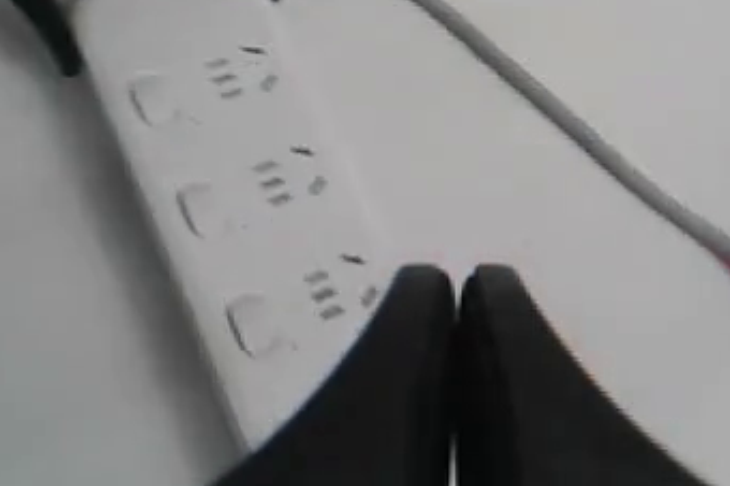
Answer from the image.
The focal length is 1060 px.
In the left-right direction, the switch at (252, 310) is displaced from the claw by 2.4 in left.
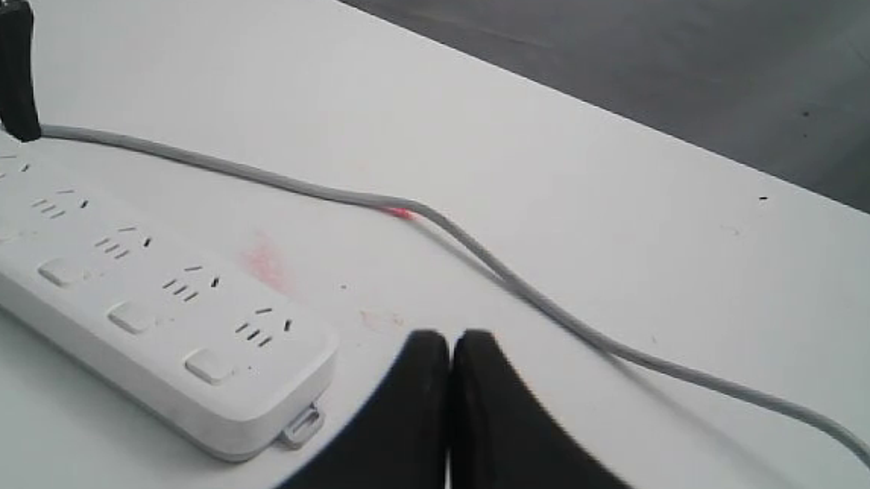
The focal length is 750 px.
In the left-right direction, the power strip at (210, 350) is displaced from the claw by 3.7 in left.
